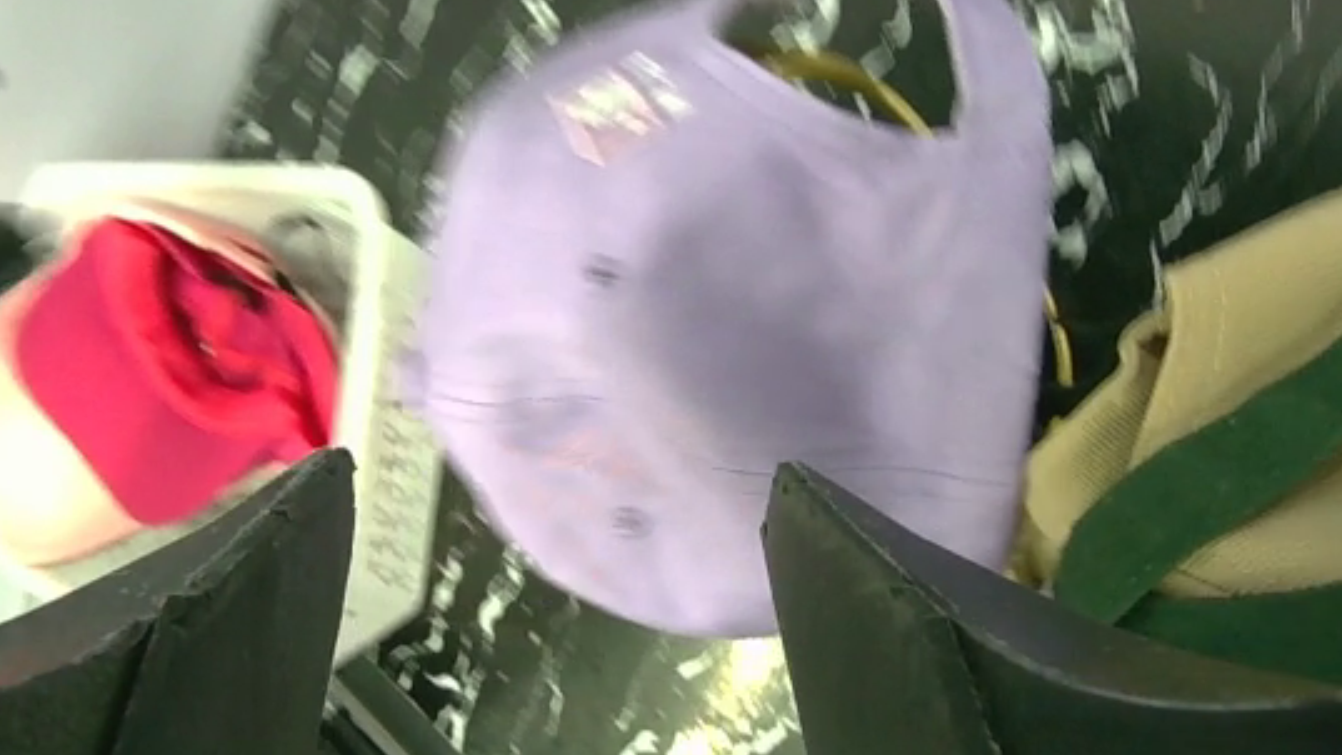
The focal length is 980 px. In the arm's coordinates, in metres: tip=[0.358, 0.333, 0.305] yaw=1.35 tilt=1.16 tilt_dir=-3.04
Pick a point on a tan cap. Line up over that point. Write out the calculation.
Tan cap: pixel (1178, 366)
Where the gripper would land: (747, 491)
Offset right in the picture ≈ 0.080 m
Offset up in the picture ≈ 0.019 m
Picture right, in the arm's axes = (cos(yaw), sin(yaw)) = (cos(1.35), sin(1.35)) = (0.219, 0.976)
Picture up, in the arm's axes = (-sin(yaw), cos(yaw)) = (-0.976, 0.219)
Move = offset right × picture right + offset up × picture up = 0.080 × (0.219, 0.976) + 0.019 × (-0.976, 0.219) = (-0.001, 0.082) m
Goal = tip + move = (0.358, 0.333) + (-0.001, 0.082) = (0.357, 0.415) m
Distance to move = √((-0.001)² + 0.082²) = 0.082 m
Already lined up (within 0.02 m)? 0.082 ≥ 0.02, so no
